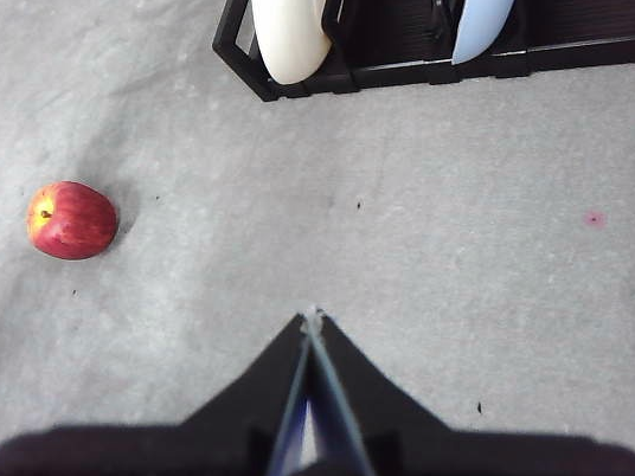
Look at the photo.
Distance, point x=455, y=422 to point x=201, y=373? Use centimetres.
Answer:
Roughly 19.7 cm in a straight line.
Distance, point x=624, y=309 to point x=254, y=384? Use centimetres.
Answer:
Roughly 28.1 cm in a straight line.
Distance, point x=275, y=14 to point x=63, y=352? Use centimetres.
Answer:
Roughly 35.8 cm in a straight line.
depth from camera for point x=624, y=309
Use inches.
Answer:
12.0 in, roughly.
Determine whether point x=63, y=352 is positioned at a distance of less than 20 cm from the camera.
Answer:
no
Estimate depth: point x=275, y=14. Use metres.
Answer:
About 0.346 m from the camera.
